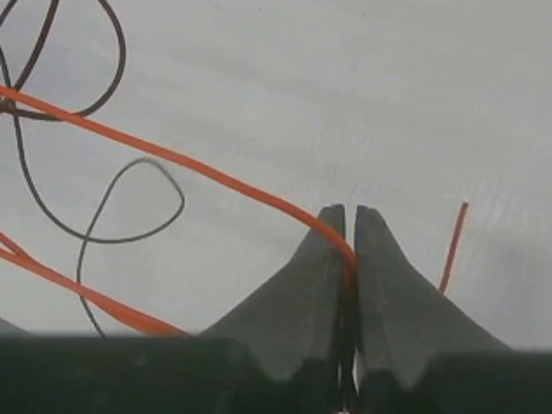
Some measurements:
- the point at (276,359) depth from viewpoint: 7 centimeters
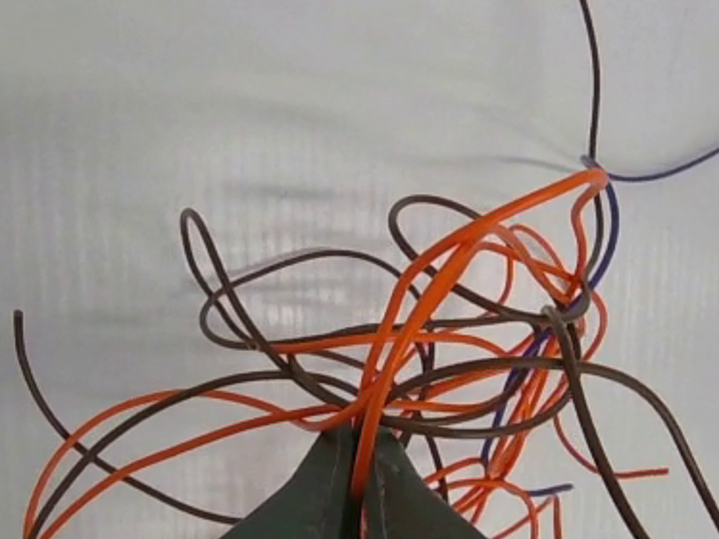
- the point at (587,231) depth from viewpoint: 26 centimeters
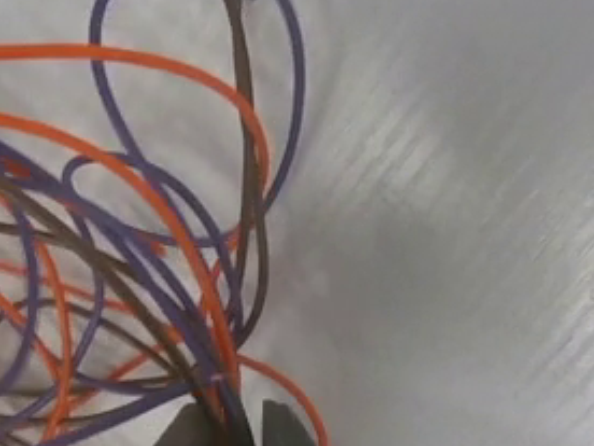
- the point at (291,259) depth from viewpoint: 17 centimeters
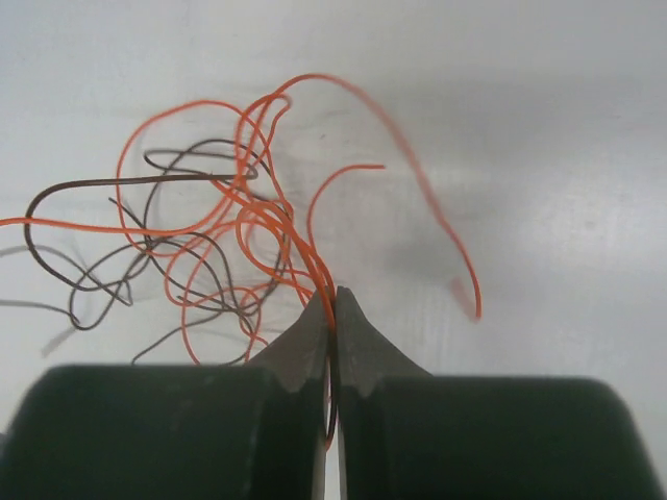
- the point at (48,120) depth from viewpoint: 28 centimeters
